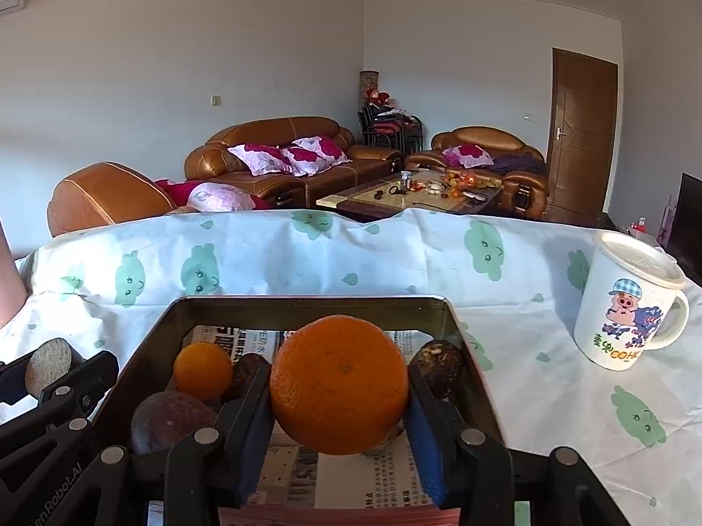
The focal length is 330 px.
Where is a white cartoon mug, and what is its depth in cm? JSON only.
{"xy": [604, 329], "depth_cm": 19.9}
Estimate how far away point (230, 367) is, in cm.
17.5
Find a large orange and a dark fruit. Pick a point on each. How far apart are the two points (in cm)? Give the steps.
Large orange: pixel (337, 377), depth ≈ 9.6 cm
Dark fruit: pixel (438, 360), depth ≈ 18.0 cm
Offset across the image ≈ 6.0 cm
Depth offset = 18.0 - 9.6 = 8.4 cm
Total distance = √(offset across the image² + depth offset²) = √(6.0² + 8.4²) = 10.3 cm
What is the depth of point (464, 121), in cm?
358.6
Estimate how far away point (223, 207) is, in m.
1.274
